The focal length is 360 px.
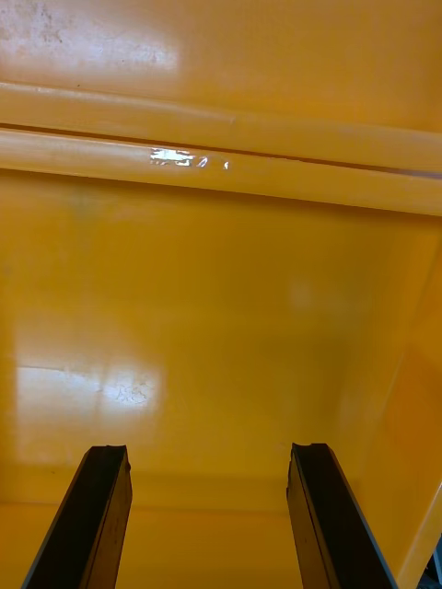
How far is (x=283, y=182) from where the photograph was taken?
148 millimetres

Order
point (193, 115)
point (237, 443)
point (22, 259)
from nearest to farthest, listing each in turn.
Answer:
point (193, 115)
point (22, 259)
point (237, 443)

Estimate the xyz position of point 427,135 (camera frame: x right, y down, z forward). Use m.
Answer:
(0.086, -0.060, 0.143)

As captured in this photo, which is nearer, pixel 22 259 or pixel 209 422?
pixel 22 259

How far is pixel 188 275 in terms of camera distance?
0.746 feet

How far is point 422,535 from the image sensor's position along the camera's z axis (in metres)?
0.232

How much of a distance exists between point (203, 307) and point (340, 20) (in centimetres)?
17.4

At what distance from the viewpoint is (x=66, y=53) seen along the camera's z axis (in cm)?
18.3

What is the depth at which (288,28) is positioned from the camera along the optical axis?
183mm

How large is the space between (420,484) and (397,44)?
0.261m

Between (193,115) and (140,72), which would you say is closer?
(193,115)

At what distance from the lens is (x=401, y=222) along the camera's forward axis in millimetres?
221

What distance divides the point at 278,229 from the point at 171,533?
0.848ft

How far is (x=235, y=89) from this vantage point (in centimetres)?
19.2

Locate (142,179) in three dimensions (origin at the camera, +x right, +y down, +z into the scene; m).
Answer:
(-0.028, -0.043, 0.146)

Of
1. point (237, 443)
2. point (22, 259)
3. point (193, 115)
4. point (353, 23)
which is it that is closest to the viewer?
point (193, 115)

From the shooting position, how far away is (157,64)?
18.7cm

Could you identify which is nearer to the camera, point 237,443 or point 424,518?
point 424,518

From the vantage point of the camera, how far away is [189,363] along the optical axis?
251 mm

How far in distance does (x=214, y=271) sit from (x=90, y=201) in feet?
0.276

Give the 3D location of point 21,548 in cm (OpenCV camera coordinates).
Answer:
(-14.5, 20.0, 27.2)

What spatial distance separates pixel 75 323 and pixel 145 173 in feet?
0.430

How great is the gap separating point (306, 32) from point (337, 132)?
0.268 feet
